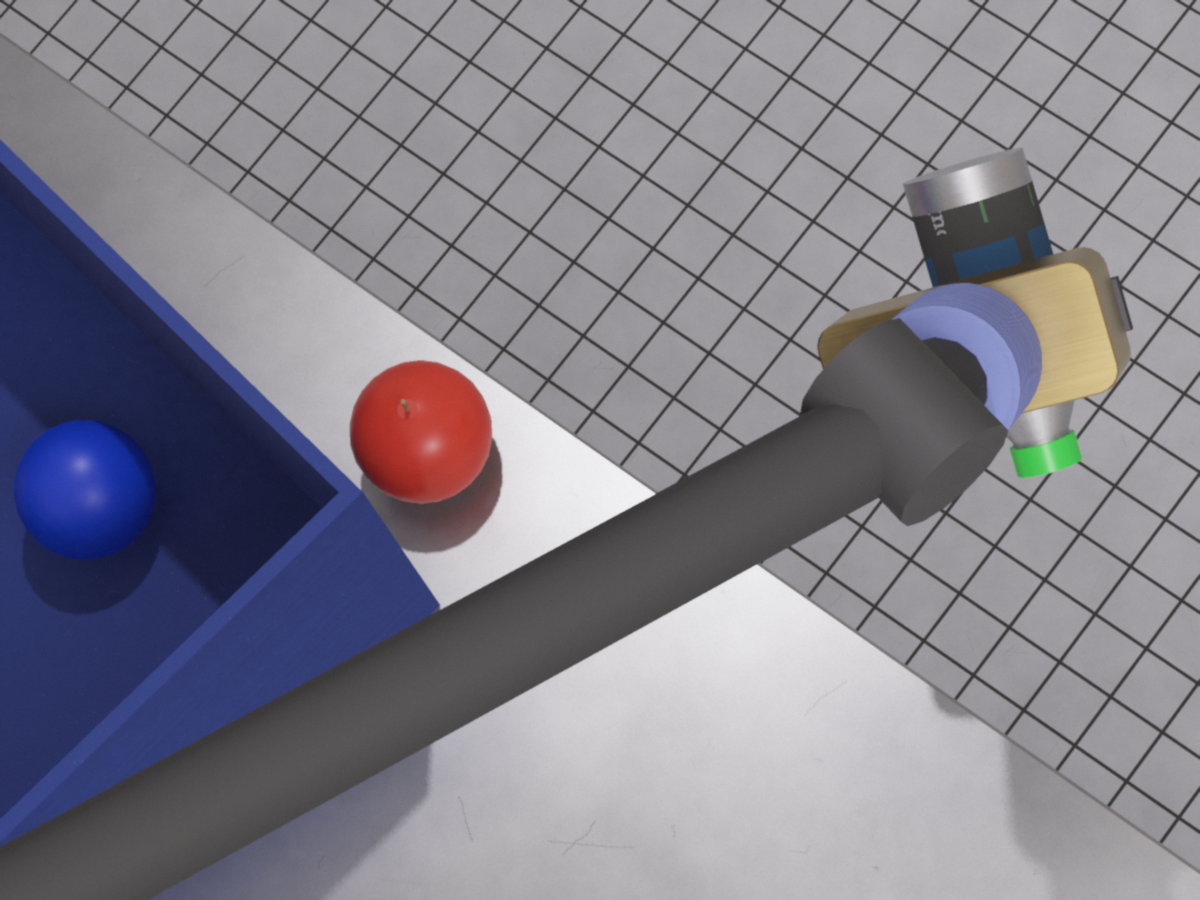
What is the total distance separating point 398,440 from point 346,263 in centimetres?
98.6

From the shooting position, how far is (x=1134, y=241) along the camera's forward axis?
2254mm

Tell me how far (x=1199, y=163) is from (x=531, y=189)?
1.701 ft

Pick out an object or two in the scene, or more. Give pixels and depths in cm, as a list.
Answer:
- ball [84,489]: 138.1 cm

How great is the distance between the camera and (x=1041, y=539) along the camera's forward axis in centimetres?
218.7

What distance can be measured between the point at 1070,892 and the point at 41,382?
1.839 ft

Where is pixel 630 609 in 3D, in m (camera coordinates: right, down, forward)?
(0.011, 0.056, 1.048)

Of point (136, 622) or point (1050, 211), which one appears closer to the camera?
point (136, 622)

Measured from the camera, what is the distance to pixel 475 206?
234.3cm

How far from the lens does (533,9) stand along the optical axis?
2.394 meters

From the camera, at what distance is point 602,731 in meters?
1.376

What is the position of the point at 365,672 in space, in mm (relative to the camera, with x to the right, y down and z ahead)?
(-81, 77, 1028)

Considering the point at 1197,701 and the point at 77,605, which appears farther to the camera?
the point at 1197,701

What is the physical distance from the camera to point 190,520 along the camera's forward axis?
143.7 centimetres

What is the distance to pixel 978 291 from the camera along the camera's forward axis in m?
1.197

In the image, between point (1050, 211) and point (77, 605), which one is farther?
point (1050, 211)

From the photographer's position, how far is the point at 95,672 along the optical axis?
141.8cm

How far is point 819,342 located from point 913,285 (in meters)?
1.043
